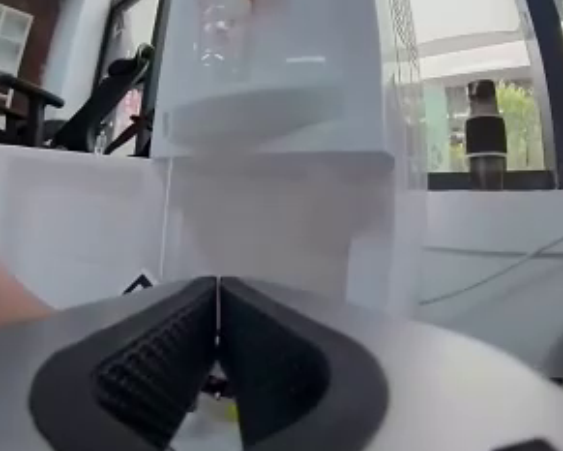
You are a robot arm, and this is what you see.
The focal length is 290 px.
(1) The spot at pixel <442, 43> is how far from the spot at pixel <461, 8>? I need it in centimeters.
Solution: 12.5cm
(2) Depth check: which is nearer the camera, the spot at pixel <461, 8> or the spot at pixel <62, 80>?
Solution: The spot at pixel <461, 8>
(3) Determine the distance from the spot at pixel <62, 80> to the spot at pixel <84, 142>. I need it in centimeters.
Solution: 129.7cm
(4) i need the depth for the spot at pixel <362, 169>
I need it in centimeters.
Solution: 24.9cm
